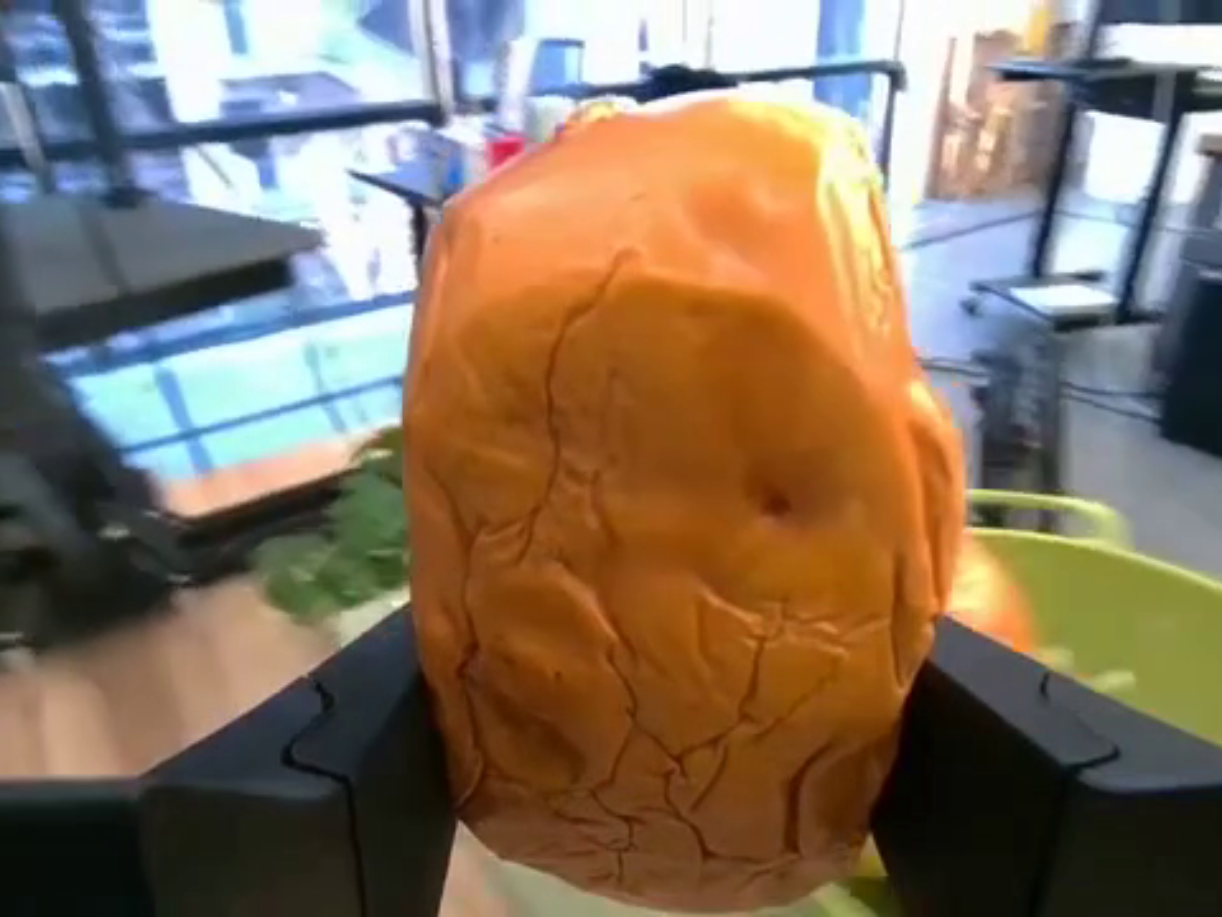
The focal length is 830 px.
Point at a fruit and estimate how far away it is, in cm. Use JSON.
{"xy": [686, 447], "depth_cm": 6.7}
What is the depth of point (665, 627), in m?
0.07
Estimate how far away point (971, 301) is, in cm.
357.0
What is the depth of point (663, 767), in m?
0.08
